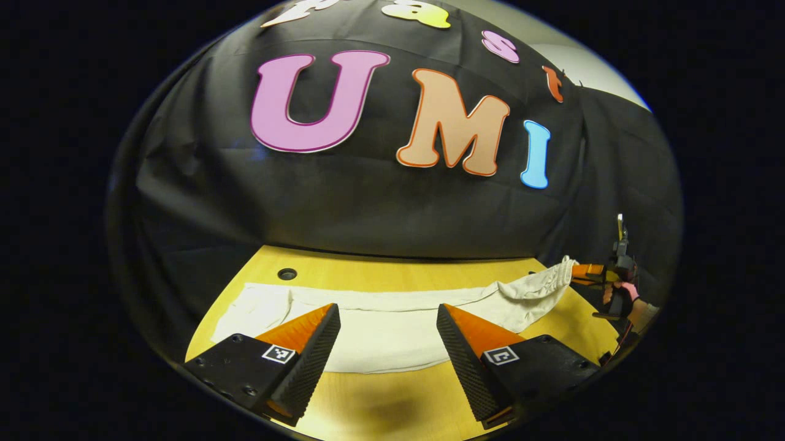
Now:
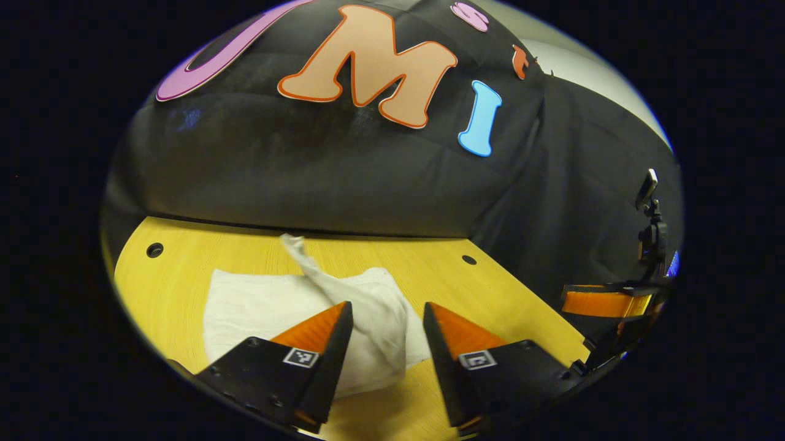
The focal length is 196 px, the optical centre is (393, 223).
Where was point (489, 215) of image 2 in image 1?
[549, 235]
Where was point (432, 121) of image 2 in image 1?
[500, 167]
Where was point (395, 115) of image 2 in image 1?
[474, 169]
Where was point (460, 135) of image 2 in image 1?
[521, 174]
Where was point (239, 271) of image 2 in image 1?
[367, 287]
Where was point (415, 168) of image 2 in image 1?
[491, 206]
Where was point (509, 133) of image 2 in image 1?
[561, 160]
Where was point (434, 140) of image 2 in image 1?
[503, 183]
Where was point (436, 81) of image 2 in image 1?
[498, 133]
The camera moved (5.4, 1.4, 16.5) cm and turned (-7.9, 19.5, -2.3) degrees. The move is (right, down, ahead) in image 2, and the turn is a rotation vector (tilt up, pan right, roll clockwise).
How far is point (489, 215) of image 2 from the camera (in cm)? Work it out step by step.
Match in image 1: (549, 235)
Lens distortion: too large to triangulate
Estimated depth ≈ 65.8 cm
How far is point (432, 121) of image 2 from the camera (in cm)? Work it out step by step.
Match in image 1: (500, 167)
Lens distortion: too large to triangulate
Estimated depth ≈ 36.5 cm
